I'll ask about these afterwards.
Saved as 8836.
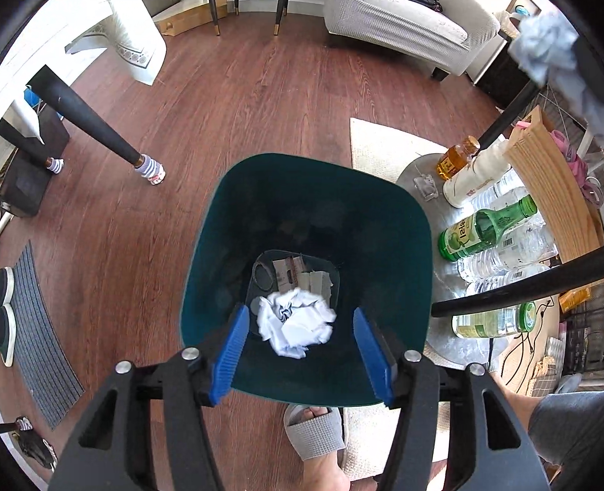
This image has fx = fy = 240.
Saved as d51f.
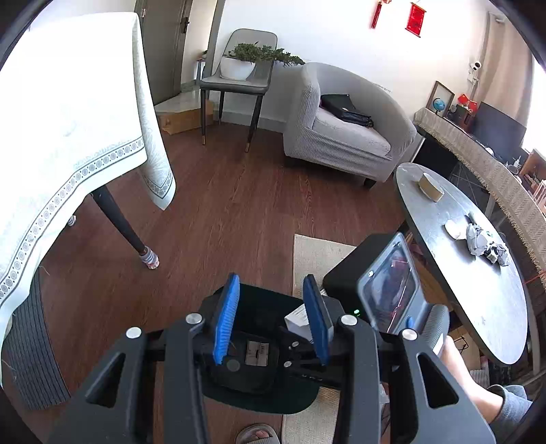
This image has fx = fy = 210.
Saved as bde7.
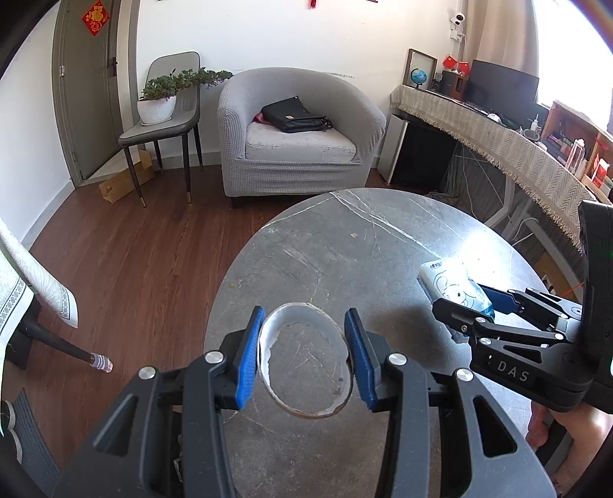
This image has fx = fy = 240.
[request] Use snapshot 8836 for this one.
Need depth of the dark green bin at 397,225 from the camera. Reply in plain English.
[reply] That's 27.2 centimeters.
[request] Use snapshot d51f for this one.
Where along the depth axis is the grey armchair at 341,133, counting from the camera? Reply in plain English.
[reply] Close to 97.3 centimeters.
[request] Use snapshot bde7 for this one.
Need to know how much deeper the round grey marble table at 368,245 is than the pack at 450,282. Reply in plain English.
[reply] By about 8.7 centimeters.
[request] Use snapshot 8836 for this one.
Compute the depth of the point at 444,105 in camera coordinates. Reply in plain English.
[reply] Estimated at 76.7 centimeters.
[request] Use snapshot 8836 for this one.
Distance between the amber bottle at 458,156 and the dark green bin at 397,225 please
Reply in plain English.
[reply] approx 27.2 centimeters
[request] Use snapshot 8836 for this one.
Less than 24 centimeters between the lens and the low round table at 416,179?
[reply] no
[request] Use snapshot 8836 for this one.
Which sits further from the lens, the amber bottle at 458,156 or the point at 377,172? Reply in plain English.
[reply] The point at 377,172 lies farther out.
